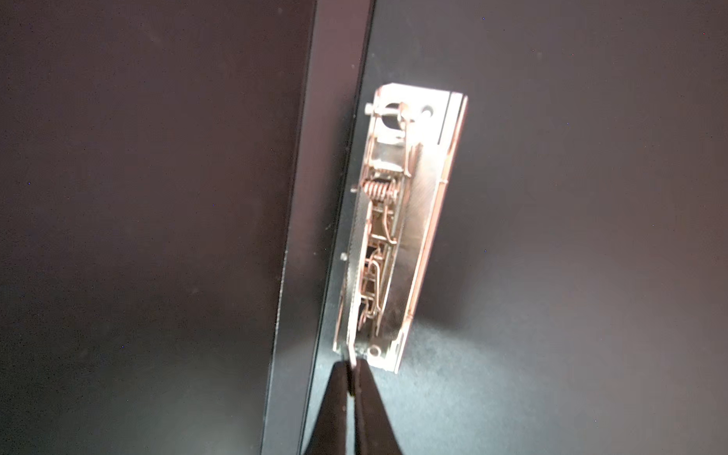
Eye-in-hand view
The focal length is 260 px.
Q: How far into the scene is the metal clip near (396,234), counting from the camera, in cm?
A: 9.2
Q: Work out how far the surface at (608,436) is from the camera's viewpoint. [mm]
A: 107
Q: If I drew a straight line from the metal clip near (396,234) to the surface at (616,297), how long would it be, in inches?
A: 3.1
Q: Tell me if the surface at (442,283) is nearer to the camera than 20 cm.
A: yes
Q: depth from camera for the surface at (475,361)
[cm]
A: 10.3
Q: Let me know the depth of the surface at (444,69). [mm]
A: 84
